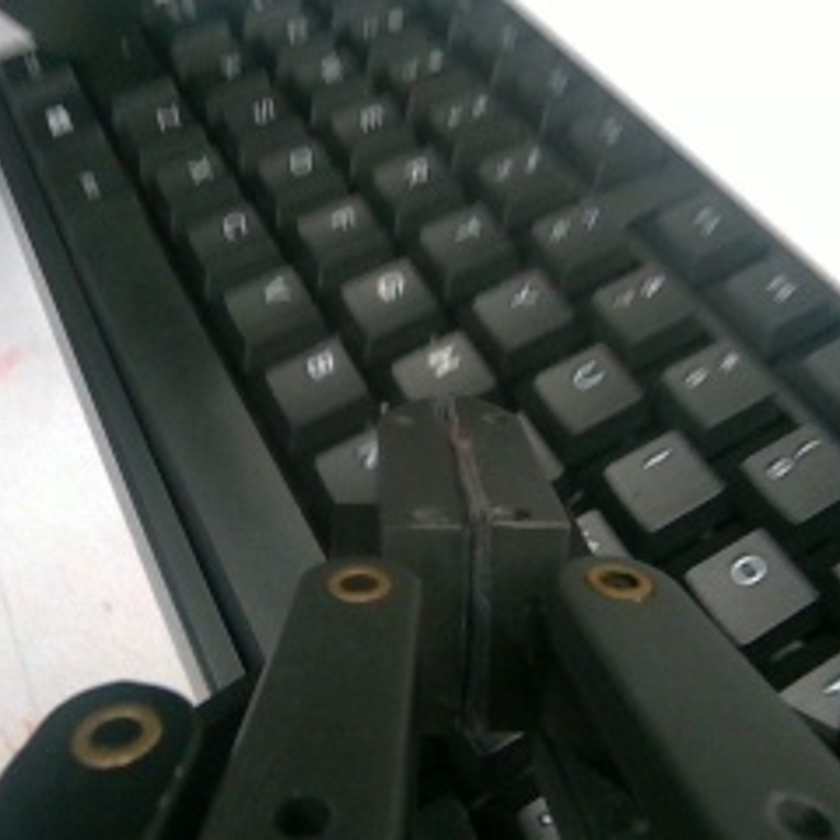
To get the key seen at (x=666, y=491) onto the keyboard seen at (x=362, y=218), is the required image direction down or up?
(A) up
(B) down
(A)
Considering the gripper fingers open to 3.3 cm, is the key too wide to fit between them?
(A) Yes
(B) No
(B)
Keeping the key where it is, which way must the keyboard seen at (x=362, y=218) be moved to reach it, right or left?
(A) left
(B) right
(B)
